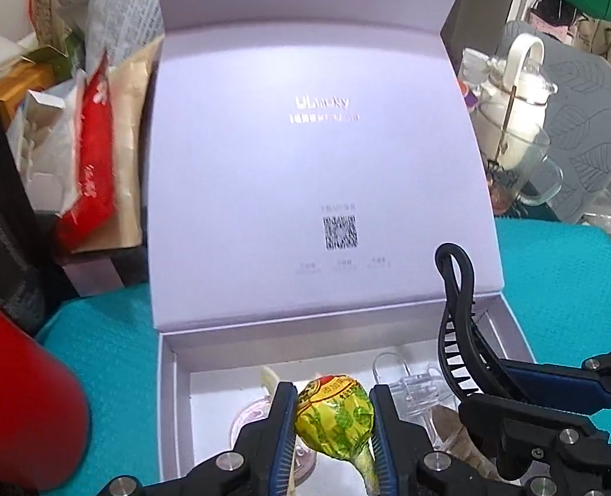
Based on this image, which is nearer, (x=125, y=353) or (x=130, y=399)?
(x=130, y=399)

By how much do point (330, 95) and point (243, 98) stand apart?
0.056 meters

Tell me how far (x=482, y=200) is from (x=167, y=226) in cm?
20.2

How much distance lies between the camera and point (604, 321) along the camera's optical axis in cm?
25.8

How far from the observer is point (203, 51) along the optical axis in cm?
22.1

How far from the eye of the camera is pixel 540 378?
112mm

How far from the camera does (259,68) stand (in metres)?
0.222

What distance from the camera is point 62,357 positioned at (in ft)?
0.729

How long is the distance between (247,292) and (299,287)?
0.095ft

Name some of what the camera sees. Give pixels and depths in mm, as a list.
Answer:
- lollipop (333, 418): 95 mm

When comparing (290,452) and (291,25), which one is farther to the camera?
(291,25)

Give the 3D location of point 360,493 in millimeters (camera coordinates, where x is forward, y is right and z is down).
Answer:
(173, 32, 145)

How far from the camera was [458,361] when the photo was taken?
137 millimetres

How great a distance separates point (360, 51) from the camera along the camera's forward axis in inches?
9.25

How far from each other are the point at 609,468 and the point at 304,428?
0.314 feet

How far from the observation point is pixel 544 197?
0.334 metres

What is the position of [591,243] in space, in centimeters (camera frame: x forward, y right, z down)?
(32.1, 33.4, -1.9)

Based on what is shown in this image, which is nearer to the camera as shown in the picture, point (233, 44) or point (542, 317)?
point (233, 44)
